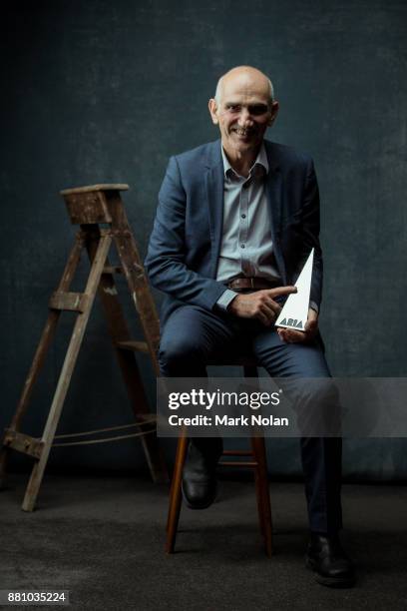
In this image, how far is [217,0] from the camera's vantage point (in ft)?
12.2

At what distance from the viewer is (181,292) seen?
2.79m

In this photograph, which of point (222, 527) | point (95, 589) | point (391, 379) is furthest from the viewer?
point (391, 379)

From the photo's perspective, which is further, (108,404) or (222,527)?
(108,404)

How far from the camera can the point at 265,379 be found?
12.6 ft

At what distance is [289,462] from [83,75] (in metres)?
2.00

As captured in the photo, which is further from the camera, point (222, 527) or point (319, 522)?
point (222, 527)

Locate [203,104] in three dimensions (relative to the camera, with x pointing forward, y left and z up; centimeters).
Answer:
(376, 0, 90)

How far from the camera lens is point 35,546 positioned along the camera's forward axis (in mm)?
2848

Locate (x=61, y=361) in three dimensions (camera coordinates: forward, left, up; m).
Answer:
(3.92, 0.67, -0.26)

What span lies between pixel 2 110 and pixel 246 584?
8.08 feet

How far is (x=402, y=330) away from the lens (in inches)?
147

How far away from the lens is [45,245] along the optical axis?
12.8ft

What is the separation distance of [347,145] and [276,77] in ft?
1.42

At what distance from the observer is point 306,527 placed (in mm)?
3100

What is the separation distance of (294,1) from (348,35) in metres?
0.28

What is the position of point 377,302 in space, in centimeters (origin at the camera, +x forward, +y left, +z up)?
(372, -77, 2)

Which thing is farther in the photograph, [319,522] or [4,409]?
[4,409]

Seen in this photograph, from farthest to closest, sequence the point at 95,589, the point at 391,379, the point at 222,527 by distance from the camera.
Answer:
the point at 391,379, the point at 222,527, the point at 95,589

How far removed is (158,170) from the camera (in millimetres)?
3809

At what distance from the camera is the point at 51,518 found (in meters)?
3.20

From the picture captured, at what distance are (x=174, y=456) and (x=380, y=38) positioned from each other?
2.08 m

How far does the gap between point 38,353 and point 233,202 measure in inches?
48.8
